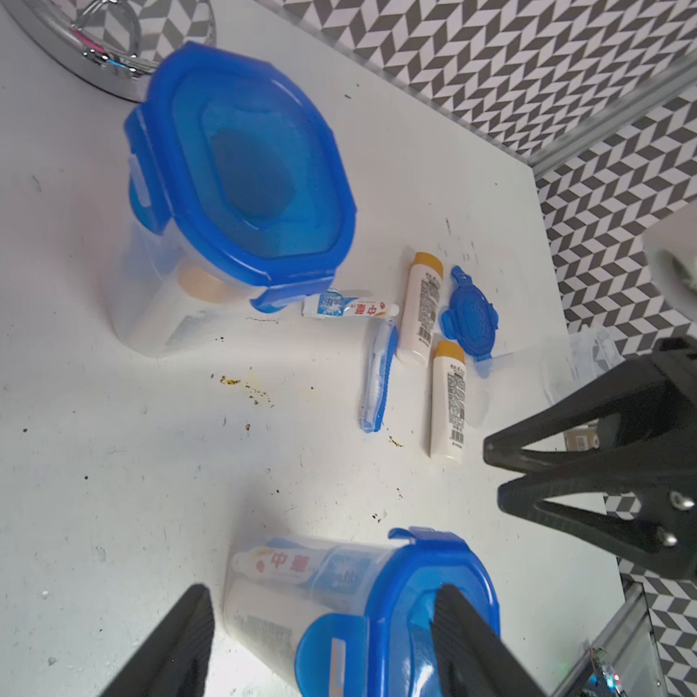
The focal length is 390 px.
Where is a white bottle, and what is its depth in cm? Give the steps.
Location: (424, 278)
Endpoints: (411, 364), (430, 253)
Apparent span = √((430 − 411)² + (364 − 253)²) = 113 px
Actual span ≈ 12.0 cm
Depth = focal length × actual span ÷ apparent span = 390 × 12.0 ÷ 113 = 41.4 cm
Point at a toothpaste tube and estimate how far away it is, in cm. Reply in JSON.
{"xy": [323, 305], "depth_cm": 33.9}
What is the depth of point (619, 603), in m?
0.595
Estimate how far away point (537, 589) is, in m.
0.468
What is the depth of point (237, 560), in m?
0.254
